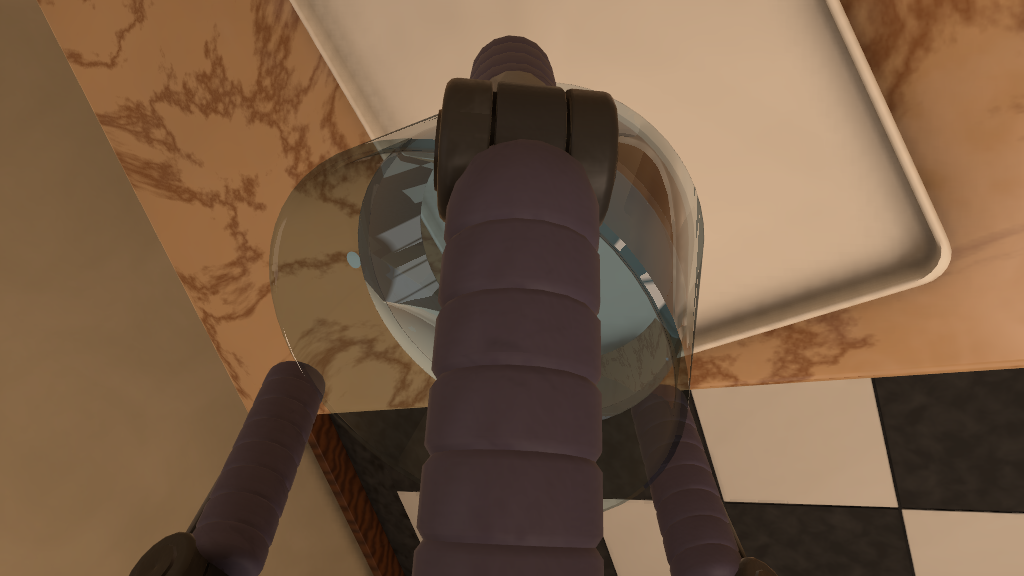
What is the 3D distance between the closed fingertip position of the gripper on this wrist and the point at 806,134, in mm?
284

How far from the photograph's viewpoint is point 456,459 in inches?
1.65

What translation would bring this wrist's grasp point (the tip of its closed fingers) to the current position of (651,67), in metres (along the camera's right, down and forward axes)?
(0.089, -0.139, 0.232)

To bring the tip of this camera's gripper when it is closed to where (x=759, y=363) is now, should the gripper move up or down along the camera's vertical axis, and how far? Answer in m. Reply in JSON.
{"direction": "down", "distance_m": 0.044}

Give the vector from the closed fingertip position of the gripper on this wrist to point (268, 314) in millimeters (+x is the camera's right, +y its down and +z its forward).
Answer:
(-252, 21, 507)

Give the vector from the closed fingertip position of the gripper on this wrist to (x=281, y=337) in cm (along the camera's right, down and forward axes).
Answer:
(-24.0, 4.6, 51.2)

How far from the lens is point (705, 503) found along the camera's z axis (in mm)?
121

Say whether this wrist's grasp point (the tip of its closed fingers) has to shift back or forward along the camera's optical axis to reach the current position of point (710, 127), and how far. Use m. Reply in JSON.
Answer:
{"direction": "forward", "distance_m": 0.230}

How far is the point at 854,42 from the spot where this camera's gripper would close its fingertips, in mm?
271

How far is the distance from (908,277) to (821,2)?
153mm

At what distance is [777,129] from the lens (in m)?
0.345

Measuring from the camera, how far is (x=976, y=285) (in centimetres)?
33.5

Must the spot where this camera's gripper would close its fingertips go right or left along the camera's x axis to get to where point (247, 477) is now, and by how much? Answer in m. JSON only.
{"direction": "left", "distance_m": 0.046}

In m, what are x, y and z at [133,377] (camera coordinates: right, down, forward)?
(-0.973, 0.230, 1.555)

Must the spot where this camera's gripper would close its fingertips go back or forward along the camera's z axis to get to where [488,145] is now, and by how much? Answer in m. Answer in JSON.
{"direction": "back", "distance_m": 0.078}

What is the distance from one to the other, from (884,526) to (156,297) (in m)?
1.831

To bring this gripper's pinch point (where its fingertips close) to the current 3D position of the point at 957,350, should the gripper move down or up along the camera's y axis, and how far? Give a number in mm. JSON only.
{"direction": "down", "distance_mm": 29}

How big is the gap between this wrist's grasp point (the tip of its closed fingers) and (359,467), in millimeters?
2046

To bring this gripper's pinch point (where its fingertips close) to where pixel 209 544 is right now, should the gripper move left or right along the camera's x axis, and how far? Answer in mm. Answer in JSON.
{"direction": "left", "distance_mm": 47}

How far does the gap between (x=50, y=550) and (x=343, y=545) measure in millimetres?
850
